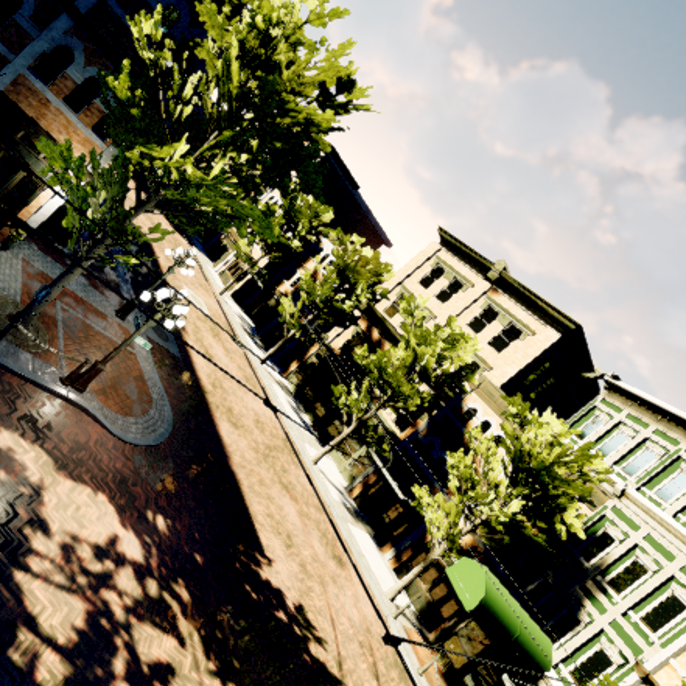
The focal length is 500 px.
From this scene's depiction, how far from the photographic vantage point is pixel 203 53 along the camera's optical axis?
32.2 feet

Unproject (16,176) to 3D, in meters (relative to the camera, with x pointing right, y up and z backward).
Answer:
(-9.15, 4.66, -12.56)

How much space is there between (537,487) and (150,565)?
16.6 m

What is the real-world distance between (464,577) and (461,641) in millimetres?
5074

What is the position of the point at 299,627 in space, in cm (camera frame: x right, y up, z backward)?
(-130, -762, -1443)

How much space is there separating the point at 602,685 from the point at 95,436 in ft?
40.6

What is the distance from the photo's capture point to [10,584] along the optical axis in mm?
7444

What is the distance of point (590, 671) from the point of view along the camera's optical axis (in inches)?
744

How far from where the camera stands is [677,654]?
17475mm

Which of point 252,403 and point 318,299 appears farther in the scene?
point 318,299

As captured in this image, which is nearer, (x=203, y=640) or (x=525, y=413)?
(x=203, y=640)

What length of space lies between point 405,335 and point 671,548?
507 inches

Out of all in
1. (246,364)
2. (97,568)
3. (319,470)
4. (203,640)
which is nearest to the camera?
(97,568)

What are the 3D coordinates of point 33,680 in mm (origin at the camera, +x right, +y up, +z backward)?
(-4273, -4571, -6927)

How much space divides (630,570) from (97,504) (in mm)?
19046

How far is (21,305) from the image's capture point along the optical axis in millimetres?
12148

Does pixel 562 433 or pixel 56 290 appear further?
pixel 562 433

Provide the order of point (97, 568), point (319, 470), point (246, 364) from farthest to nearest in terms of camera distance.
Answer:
point (246, 364), point (319, 470), point (97, 568)

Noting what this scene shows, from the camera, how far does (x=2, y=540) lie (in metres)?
7.76

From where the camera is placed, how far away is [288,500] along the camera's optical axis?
20.2 m

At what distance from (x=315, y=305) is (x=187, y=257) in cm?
1413

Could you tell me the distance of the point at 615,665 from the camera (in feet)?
60.8

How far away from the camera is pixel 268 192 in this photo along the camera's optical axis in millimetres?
43527
